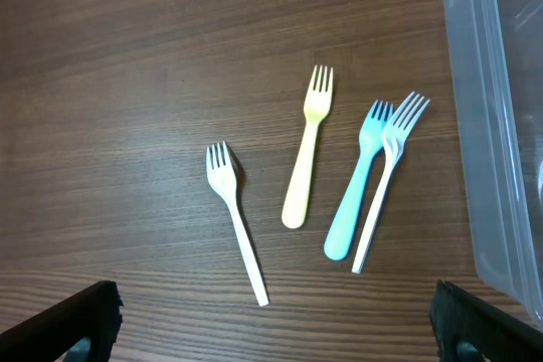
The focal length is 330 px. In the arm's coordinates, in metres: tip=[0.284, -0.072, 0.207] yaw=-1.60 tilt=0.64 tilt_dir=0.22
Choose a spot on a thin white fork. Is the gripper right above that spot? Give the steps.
Thin white fork: at (221, 177)
Where the gripper would land: (318, 255)
Gap right in the picture ≈ -0.093 m
Gap up in the picture ≈ 0.074 m
Picture right, in the arm's axes = (cos(yaw), sin(yaw)) = (cos(-1.60), sin(-1.60)) = (-0.029, -1.000)
Picture up, in the arm's axes = (-sin(yaw), cos(yaw)) = (1.000, -0.029)
Move = gap right * picture right + gap up * picture up = -0.093 * (-0.029, -1.000) + 0.074 * (1.000, -0.029) = (0.077, 0.091) m
Goal = tip + move = (0.284, -0.072) + (0.077, 0.091) = (0.361, 0.019) m
Distance to move = sqrt(0.077^2 + 0.091^2) = 0.119 m
Lined up (within 0.02 m)? 0.119 >= 0.02, so no
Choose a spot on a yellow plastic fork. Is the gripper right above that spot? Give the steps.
Yellow plastic fork: at (320, 89)
Where the gripper would land: (318, 255)
Gap right in the picture ≈ 0.004 m
Gap up in the picture ≈ 0.162 m
Picture right, in the arm's axes = (cos(yaw), sin(yaw)) = (cos(-1.60), sin(-1.60)) = (-0.029, -1.000)
Picture up, in the arm's axes = (-sin(yaw), cos(yaw)) = (1.000, -0.029)
Move = gap right * picture right + gap up * picture up = 0.004 * (-0.029, -1.000) + 0.162 * (1.000, -0.029) = (0.162, -0.009) m
Goal = tip + move = (0.284, -0.072) + (0.162, -0.009) = (0.446, -0.081) m
Distance to move = sqrt(0.162^2 + (-0.009)^2) = 0.162 m
Lined up (within 0.02 m)? 0.162 >= 0.02, so no
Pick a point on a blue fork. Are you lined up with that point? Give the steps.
Blue fork: at (344, 222)
Where the gripper would land: (318, 255)
Gap right in the picture ≈ 0.024 m
Gap up in the picture ≈ 0.031 m
Picture right, in the arm's axes = (cos(yaw), sin(yaw)) = (cos(-1.60), sin(-1.60)) = (-0.029, -1.000)
Picture up, in the arm's axes = (-sin(yaw), cos(yaw)) = (1.000, -0.029)
Move = gap right * picture right + gap up * picture up = 0.024 * (-0.029, -1.000) + 0.031 * (1.000, -0.029) = (0.030, -0.025) m
Goal = tip + move = (0.284, -0.072) + (0.030, -0.025) = (0.314, -0.097) m
Distance to move = sqrt(0.030^2 + (-0.025)^2) = 0.039 m
Lined up (within 0.02 m)? 0.039 >= 0.02, so no
